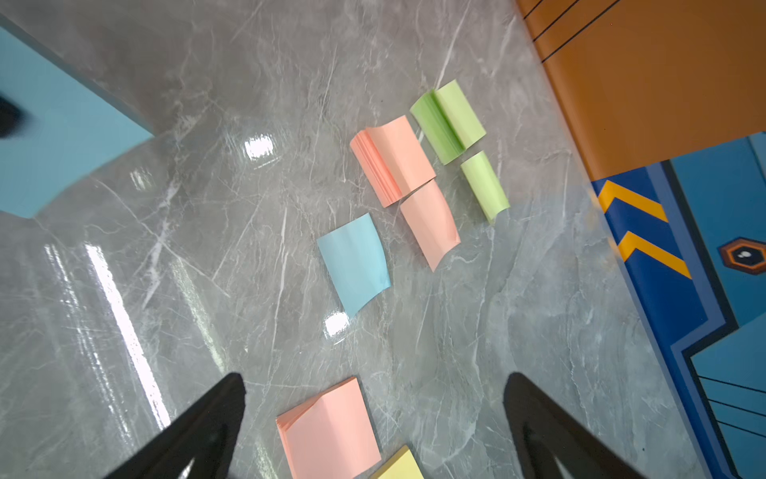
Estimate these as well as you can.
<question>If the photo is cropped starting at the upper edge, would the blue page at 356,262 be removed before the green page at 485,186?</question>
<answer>no</answer>
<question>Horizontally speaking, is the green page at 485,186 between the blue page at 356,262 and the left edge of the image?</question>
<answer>no</answer>
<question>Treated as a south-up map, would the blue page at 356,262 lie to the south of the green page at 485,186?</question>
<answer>no</answer>
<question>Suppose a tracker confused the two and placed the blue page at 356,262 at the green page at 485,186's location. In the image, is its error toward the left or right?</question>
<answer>right</answer>
